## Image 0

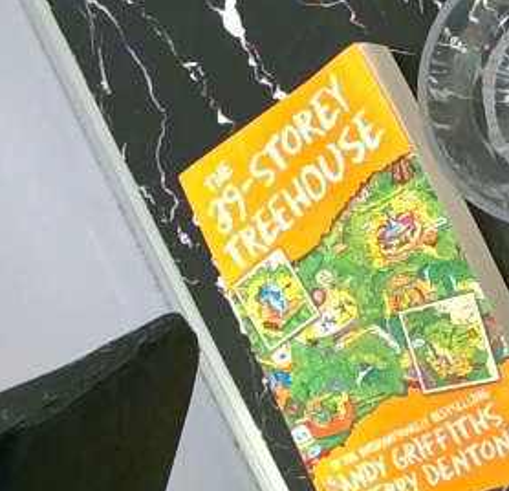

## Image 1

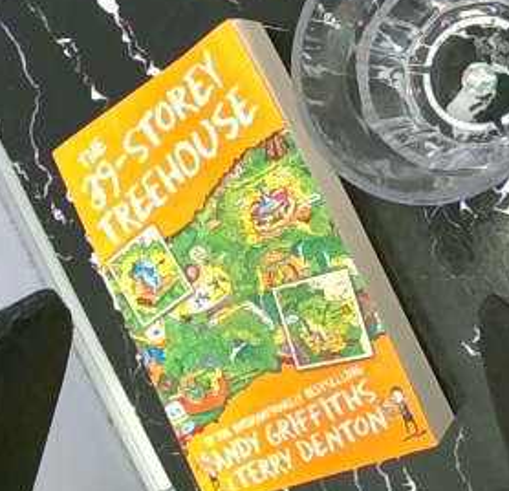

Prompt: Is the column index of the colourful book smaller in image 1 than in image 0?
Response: Yes

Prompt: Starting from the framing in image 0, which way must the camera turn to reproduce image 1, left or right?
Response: Right

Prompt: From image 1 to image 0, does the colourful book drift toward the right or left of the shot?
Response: Right

